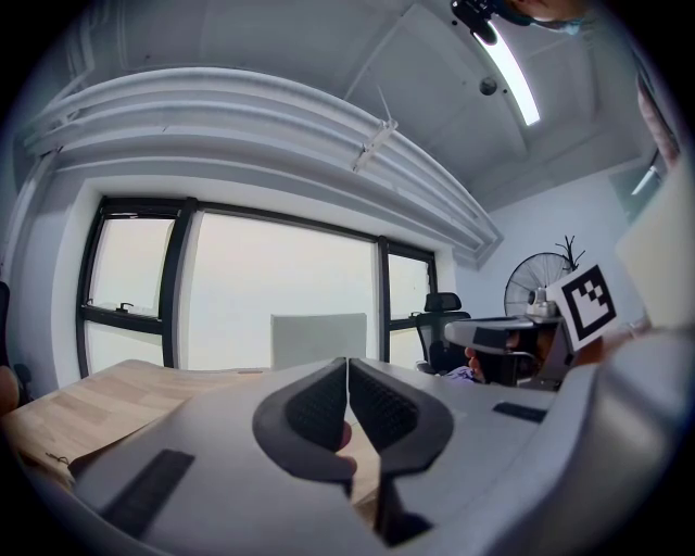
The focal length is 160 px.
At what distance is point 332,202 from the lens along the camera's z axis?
110.8 centimetres

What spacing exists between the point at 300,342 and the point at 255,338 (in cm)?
94.9

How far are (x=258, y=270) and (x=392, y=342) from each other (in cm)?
134.5

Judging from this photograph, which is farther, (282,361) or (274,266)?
(274,266)

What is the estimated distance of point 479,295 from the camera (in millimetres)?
2211

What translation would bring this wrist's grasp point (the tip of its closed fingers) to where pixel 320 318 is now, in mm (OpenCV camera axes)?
(-63, 38, 238)

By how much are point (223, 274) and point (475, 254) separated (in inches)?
130.95

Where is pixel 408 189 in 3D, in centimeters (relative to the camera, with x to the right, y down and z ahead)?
(50.5, -70.7, 119.6)

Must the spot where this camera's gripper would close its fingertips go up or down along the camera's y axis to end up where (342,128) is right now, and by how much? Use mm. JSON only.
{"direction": "up", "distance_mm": 896}

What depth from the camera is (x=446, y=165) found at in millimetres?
2160

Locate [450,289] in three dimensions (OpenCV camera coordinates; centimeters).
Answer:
(125.2, 15.4, 179.5)

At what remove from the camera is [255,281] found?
3.618 ft

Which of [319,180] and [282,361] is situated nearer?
[282,361]

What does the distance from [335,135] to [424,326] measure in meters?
1.54

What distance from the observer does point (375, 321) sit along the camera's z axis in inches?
59.58

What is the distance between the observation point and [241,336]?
0.99 m

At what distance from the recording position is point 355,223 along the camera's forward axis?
4.540 ft

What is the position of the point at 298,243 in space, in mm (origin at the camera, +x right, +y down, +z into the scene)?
(-394, -269, 1301)

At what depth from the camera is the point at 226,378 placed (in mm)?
556

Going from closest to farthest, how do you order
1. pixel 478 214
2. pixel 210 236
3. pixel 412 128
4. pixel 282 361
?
1. pixel 282 361
2. pixel 210 236
3. pixel 478 214
4. pixel 412 128

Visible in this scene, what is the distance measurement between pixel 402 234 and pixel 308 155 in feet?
3.58

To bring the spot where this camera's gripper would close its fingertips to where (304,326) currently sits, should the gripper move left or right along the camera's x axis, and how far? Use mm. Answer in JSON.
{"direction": "left", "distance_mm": 94}

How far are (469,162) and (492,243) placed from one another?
1.40 meters

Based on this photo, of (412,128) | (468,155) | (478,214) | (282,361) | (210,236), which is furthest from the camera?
(468,155)

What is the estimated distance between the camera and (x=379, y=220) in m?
1.33

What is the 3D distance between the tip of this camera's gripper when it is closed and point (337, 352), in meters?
0.29

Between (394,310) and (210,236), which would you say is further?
(394,310)
